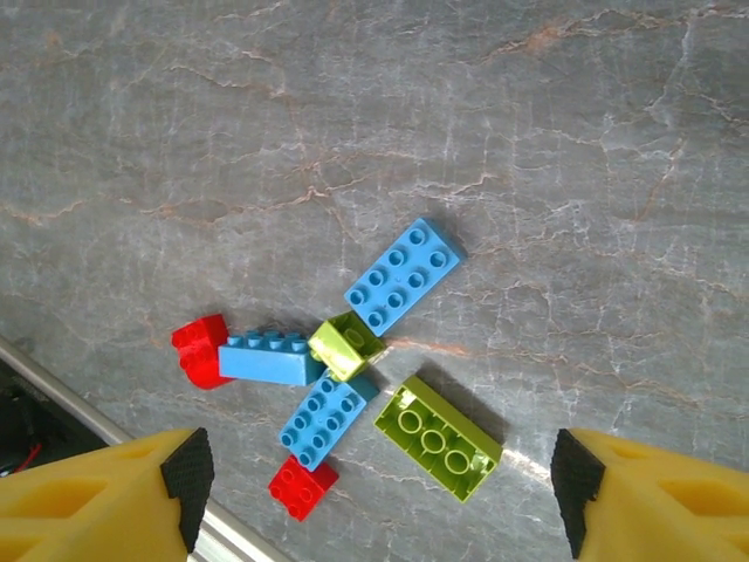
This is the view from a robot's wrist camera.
**gripper aperture needed for the larger lime brick in millimeters? Tell me briefly.**
Around 37 millimeters across.

**What would a ruler say the larger lime brick is, lengthwise in millimeters? Tell me briefly.**
Probably 64 millimeters.

